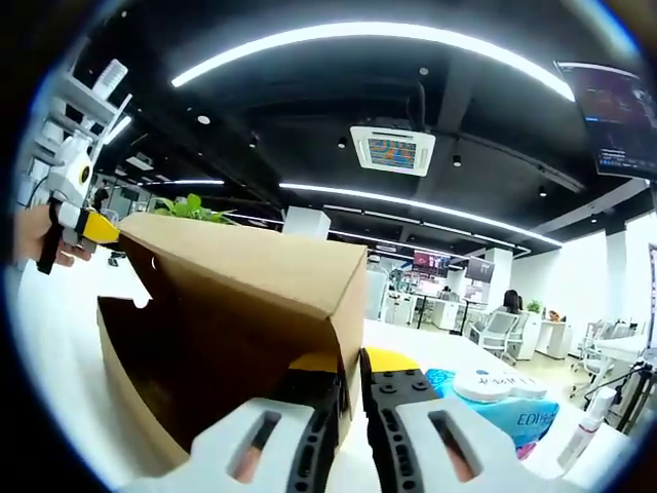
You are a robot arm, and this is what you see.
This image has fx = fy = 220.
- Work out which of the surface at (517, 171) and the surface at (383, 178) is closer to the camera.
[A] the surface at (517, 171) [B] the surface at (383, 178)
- A
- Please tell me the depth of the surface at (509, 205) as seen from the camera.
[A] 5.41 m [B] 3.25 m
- B
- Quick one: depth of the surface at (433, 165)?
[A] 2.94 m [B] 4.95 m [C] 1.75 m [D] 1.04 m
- A
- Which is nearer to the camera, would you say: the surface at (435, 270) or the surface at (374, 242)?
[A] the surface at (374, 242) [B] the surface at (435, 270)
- B
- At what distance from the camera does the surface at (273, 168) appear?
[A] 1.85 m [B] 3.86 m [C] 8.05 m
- B
